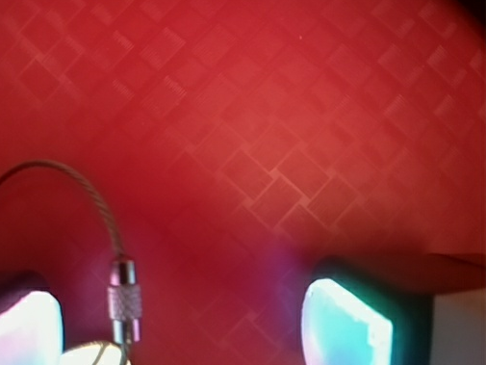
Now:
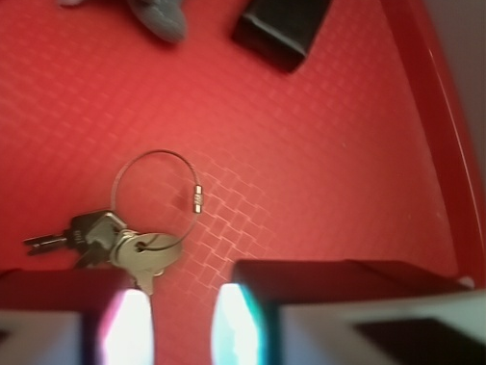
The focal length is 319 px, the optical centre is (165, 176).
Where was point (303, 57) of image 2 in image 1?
out of view
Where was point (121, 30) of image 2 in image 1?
out of view
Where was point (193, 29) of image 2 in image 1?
out of view
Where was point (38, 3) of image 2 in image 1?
out of view
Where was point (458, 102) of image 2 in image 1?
out of view
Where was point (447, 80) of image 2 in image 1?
out of view
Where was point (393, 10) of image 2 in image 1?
out of view
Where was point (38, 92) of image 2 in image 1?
out of view
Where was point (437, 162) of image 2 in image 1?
out of view
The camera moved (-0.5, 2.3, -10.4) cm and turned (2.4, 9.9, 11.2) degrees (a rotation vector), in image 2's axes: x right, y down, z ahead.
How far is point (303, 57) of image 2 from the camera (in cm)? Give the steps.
Same point in image 1: out of view, so can't triangulate
Depth by eye ~ 16.4 cm
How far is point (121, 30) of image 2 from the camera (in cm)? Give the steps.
Same point in image 1: out of view, so can't triangulate
Depth by eye ~ 17.9 cm
